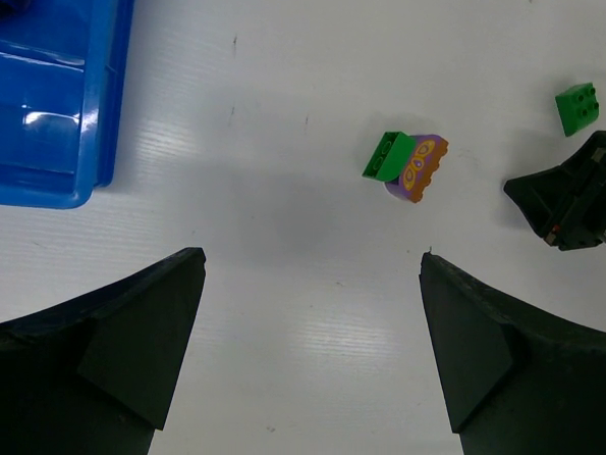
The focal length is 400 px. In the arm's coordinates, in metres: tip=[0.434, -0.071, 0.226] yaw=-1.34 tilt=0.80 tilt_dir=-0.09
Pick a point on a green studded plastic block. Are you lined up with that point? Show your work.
Green studded plastic block: at (577, 106)
Going straight down, the gripper lands at: (245, 203)
Offset right in the image: about 0.342 m
Offset up in the image: about 0.096 m
Image right, in the arm's axes = (cos(yaw), sin(yaw)) = (cos(-1.34), sin(-1.34)) = (0.229, -0.973)
Image up, in the arm's axes = (-sin(yaw), cos(yaw)) = (0.973, 0.229)
Move = offset right * image right + offset up * image up = 0.342 * (0.229, -0.973) + 0.096 * (0.973, 0.229) = (0.172, -0.311) m
New position = tip + move = (0.434, -0.071) + (0.172, -0.311) = (0.606, -0.382) m
Distance to move = sqrt(0.172^2 + (-0.311)^2) = 0.355 m
Lined up (within 0.02 m)? 0.355 >= 0.02, so no
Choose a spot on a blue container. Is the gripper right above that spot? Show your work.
Blue container: at (62, 47)
Going straight down, the gripper lands at: (245, 203)
Offset right in the image: about -0.130 m
Offset up in the image: about 0.118 m
Image right, in the arm's axes = (cos(yaw), sin(yaw)) = (cos(-1.34), sin(-1.34)) = (0.229, -0.973)
Image up, in the arm's axes = (-sin(yaw), cos(yaw)) = (0.973, 0.229)
Move = offset right * image right + offset up * image up = -0.130 * (0.229, -0.973) + 0.118 * (0.973, 0.229) = (0.085, 0.154) m
New position = tip + move = (0.434, -0.071) + (0.085, 0.154) = (0.519, 0.083) m
Distance to move = sqrt(0.085^2 + 0.154^2) = 0.176 m
Lined up (within 0.02 m)? 0.176 >= 0.02, so no
